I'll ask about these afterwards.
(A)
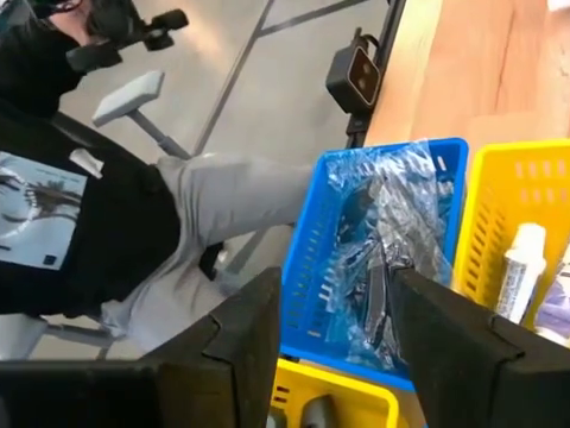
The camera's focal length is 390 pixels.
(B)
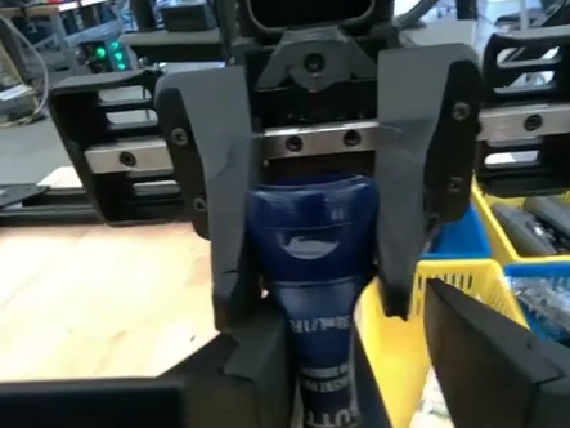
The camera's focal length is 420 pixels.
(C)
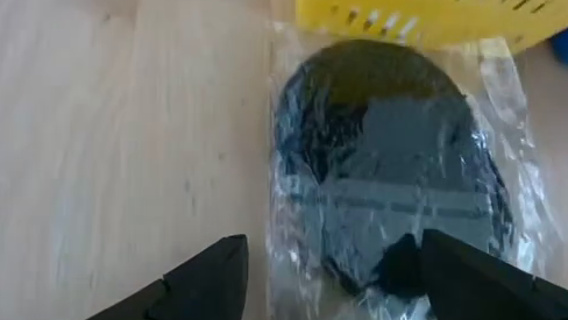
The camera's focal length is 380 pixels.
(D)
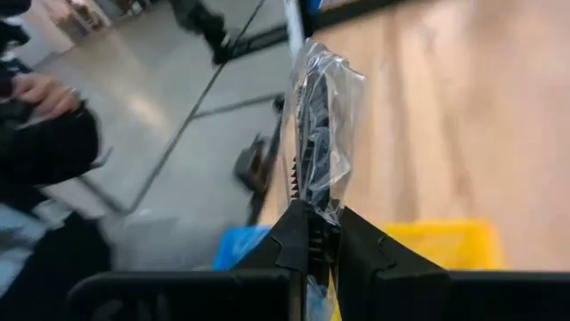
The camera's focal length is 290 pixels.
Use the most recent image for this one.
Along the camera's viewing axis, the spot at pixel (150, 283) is 3.5 cm out.
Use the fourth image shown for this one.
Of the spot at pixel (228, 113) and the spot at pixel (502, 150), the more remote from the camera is the spot at pixel (228, 113).
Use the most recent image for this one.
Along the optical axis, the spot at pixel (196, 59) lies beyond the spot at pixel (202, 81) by 52.6 cm.
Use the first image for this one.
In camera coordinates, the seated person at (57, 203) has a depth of 60.6 cm.
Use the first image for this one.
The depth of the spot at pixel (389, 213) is 22.4 cm.
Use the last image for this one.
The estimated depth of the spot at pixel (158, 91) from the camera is 334.3 cm.
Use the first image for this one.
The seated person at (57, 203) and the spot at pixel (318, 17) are 193.4 cm apart.
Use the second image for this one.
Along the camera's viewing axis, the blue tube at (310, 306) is 8.5 cm out.
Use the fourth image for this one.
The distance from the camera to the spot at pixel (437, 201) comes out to 28.6 cm.
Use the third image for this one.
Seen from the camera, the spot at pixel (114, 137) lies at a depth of 11.2 cm.
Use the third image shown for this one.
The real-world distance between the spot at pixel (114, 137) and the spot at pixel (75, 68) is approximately 2.6 cm.
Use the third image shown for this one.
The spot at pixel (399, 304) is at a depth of 10.4 cm.
